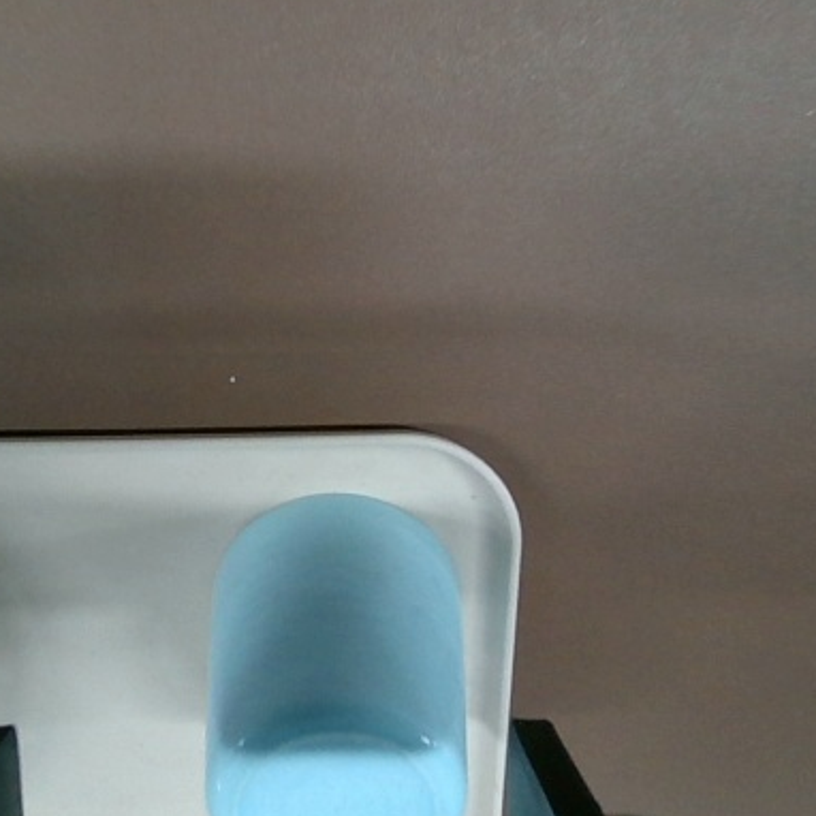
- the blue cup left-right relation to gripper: Right.
